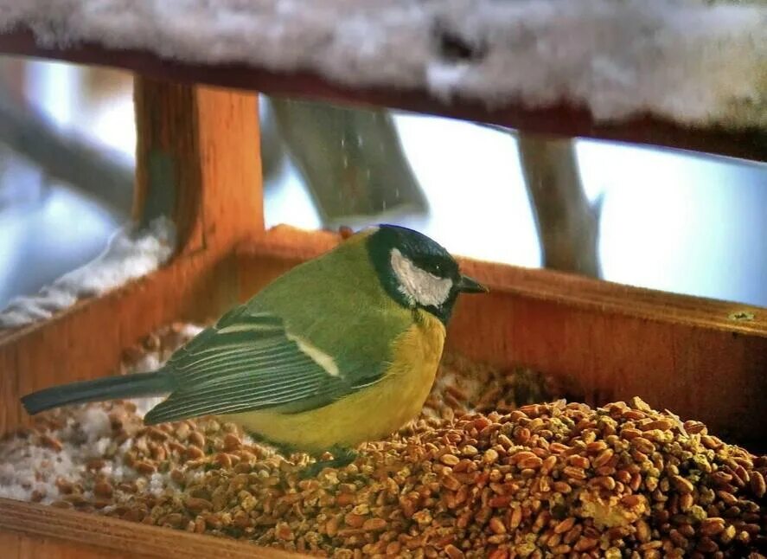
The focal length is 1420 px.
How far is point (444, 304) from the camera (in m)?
0.395
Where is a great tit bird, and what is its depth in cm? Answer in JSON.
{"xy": [312, 350], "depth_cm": 38.9}
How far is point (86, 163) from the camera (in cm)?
42.9
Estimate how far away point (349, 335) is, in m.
0.387
